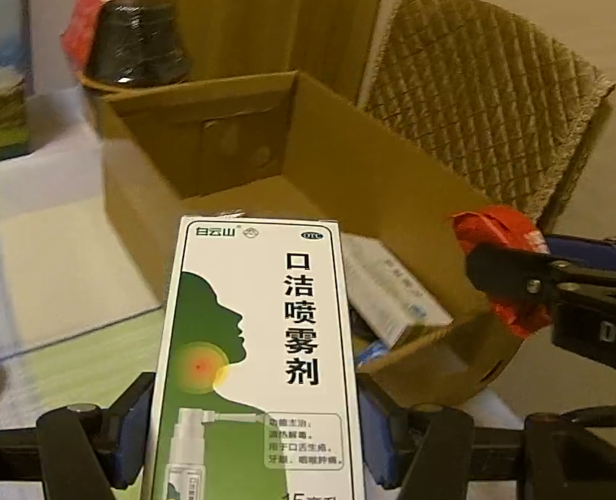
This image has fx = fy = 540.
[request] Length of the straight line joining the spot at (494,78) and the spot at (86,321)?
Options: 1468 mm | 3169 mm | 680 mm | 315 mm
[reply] 680 mm
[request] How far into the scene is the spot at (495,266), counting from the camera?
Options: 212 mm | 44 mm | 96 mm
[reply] 212 mm
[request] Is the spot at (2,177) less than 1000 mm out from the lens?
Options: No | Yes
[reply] Yes
